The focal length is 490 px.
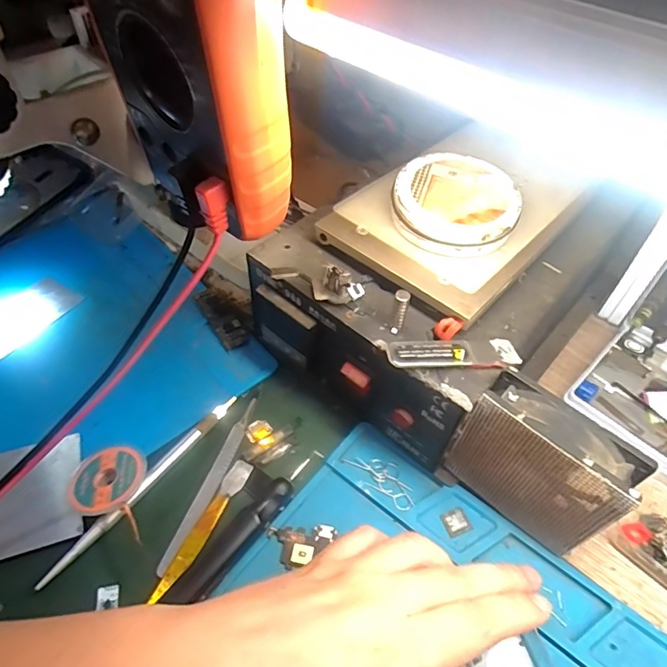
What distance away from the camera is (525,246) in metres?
0.293

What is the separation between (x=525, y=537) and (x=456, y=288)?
0.148 meters

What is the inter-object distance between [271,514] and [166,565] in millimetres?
61

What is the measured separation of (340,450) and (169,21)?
24.0 centimetres

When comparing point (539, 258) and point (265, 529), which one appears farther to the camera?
point (539, 258)

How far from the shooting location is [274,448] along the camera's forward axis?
316mm

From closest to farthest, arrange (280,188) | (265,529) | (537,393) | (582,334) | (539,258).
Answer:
(280,188), (537,393), (265,529), (539,258), (582,334)

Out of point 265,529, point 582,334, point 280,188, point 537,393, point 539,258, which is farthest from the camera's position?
point 582,334

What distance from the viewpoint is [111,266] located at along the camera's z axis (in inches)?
16.05

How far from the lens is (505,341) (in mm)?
267

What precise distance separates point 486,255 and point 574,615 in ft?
0.654

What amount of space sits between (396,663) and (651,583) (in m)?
0.185

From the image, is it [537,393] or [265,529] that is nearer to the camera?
[537,393]

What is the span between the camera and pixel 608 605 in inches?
10.18

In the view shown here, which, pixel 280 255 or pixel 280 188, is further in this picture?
pixel 280 255

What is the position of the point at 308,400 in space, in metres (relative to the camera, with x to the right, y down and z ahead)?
(-0.018, 0.047, 0.344)

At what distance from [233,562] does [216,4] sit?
252 mm

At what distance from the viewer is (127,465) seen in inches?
11.30

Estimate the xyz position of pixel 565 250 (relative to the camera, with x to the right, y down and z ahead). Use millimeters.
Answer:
(151, -54, 317)

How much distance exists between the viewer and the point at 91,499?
275 millimetres

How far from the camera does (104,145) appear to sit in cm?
30.6

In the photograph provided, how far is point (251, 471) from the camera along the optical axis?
0.305 m

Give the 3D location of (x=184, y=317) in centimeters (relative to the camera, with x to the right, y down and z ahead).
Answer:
(-11.4, -1.2, 37.4)
